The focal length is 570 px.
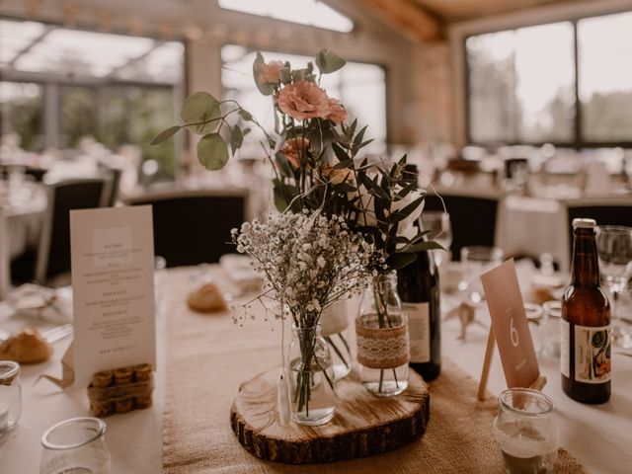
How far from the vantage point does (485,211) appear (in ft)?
7.32

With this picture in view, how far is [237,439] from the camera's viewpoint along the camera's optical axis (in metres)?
0.83

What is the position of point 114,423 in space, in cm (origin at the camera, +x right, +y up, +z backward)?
(-32, -29, -90)

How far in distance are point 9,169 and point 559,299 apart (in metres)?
4.35

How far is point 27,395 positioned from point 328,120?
702 millimetres

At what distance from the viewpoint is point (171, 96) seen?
1251 cm

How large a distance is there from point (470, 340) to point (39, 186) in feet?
13.1

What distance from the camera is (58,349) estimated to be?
1.19 m

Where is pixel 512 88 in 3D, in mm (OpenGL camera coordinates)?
(2745, 2081, -7988)

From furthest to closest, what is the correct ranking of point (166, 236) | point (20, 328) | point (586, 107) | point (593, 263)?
point (586, 107) → point (166, 236) → point (20, 328) → point (593, 263)

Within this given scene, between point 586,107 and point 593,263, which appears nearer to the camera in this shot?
point 593,263

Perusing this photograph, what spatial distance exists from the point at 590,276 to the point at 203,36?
22.6 feet

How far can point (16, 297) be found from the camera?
147 centimetres

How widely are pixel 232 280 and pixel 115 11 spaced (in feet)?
19.1

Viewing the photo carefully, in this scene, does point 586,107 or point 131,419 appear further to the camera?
point 586,107

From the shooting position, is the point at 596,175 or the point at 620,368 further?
the point at 596,175

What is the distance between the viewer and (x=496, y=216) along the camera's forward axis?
7.22ft

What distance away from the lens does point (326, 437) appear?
2.51ft

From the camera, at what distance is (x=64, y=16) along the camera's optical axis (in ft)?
20.2

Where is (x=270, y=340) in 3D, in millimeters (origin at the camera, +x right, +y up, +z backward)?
(-101, -227, -1256)

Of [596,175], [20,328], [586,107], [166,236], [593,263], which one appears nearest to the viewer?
[593,263]

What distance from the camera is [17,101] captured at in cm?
1207

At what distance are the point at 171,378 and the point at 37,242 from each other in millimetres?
2836
